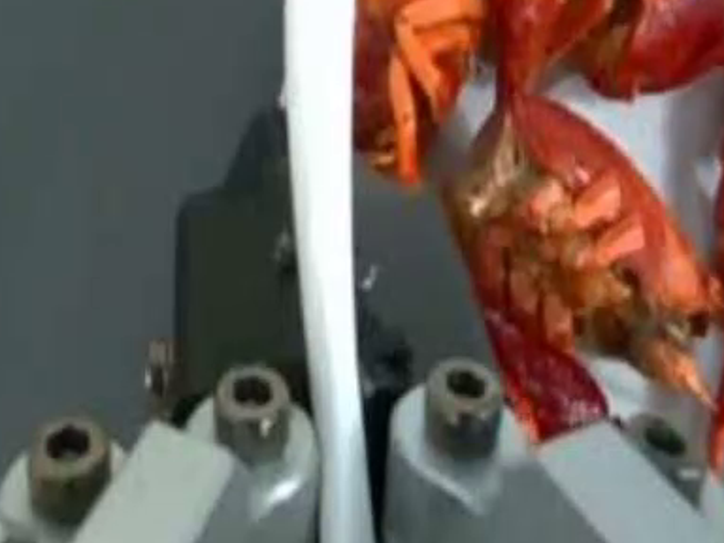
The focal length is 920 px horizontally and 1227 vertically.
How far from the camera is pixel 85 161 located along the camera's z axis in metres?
0.179

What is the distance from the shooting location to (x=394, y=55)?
0.167 meters

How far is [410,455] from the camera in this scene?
0.331ft

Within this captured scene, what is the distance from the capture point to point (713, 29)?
0.191m

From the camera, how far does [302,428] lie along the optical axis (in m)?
0.102

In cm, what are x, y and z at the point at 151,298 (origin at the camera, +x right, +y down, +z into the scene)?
(-4.1, 0.4, 17.7)

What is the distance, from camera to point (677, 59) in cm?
19.0

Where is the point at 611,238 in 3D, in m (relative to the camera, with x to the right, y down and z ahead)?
(0.043, -0.005, 0.170)

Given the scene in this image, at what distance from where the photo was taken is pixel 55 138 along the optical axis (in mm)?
178

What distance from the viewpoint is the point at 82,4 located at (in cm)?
18.6

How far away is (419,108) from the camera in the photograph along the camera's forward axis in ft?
0.555
